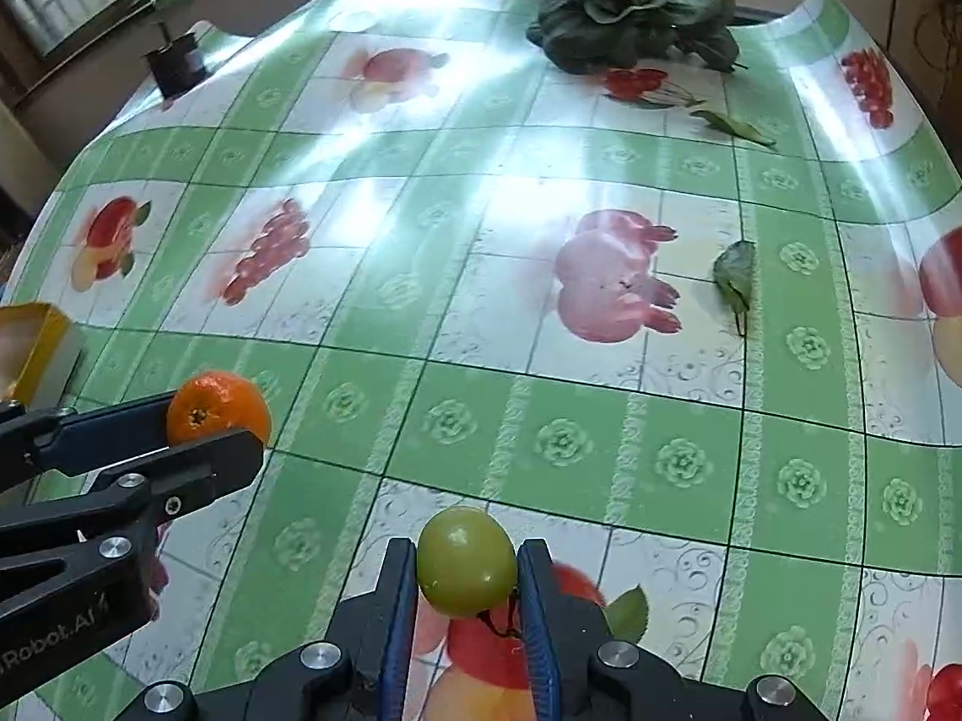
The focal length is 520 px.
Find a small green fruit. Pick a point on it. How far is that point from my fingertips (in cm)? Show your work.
Where the fingertips would meet: pixel (460, 567), depth ≈ 12.9 cm
Small green fruit: pixel (465, 557), depth ≈ 11.0 cm
Forward = object depth − fingertip depth = 11.0 − 12.9 = -1.9 cm
Right of the fingertips ≈ 0.1 cm
Down from the fingertips ≈ -0.8 cm
Distance = √(forward² + right² + down²) = √((-1.9)² + 0.1² + (-0.8)²) = 2.1 cm
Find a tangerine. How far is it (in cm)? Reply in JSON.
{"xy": [218, 409], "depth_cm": 14.9}
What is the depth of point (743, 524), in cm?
17.5
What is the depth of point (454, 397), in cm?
22.9
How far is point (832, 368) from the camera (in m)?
0.190
